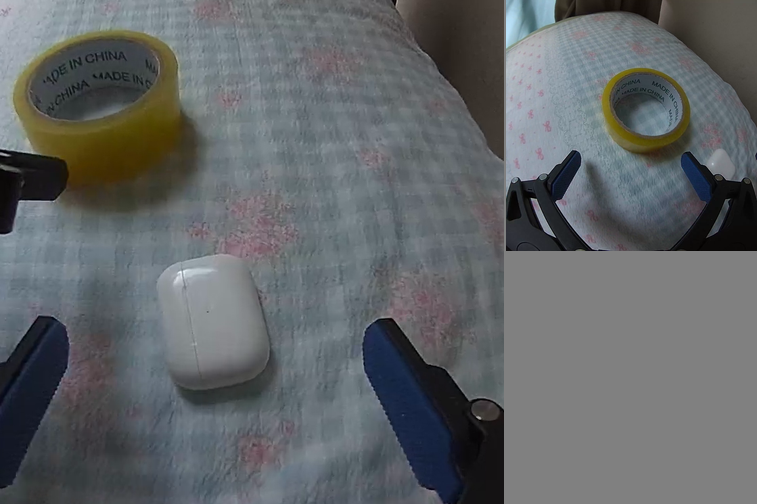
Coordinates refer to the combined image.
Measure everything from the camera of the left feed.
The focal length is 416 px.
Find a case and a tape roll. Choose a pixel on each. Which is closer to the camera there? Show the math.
Case: pixel (212, 322), depth ≈ 16.8 cm
Tape roll: pixel (104, 142), depth ≈ 20.1 cm
Comparison: 16.8 < 20.1
Closer: case
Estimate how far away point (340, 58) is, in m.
0.29
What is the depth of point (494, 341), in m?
0.17
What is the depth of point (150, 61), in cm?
23.9
